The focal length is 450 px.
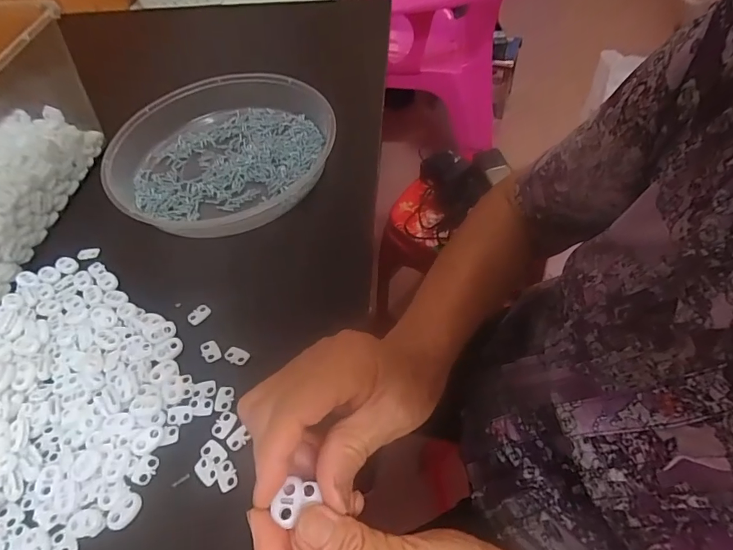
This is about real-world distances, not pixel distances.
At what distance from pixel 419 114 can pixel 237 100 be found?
4.585 ft

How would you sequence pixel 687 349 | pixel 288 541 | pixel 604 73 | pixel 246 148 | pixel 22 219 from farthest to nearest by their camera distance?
pixel 604 73
pixel 246 148
pixel 22 219
pixel 687 349
pixel 288 541

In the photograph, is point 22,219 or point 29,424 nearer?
point 29,424

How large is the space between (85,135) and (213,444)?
0.384 metres

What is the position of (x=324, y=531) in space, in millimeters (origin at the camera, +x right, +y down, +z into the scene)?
(-19, 114, 199)

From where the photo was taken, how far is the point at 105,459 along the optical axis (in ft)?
0.996

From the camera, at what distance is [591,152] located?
288 millimetres

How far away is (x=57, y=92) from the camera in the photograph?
57.2cm

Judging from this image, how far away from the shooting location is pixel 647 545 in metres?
0.243

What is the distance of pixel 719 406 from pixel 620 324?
0.203ft

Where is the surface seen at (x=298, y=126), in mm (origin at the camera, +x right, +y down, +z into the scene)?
(-77, -168, 511)

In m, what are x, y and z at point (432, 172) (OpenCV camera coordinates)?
(0.127, -0.197, 0.864)

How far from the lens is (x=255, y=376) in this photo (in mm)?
343

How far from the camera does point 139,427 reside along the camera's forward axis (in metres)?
0.315

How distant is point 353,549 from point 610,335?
19.0cm

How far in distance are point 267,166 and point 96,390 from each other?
263 mm

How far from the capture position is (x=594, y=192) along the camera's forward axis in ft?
0.965

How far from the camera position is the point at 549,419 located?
0.323m

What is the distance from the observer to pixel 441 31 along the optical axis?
52.75 inches

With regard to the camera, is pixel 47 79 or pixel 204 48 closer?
pixel 47 79

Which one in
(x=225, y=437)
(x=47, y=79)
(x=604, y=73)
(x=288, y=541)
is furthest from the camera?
(x=604, y=73)

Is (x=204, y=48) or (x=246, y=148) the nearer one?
(x=246, y=148)

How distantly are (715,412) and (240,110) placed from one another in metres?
0.527
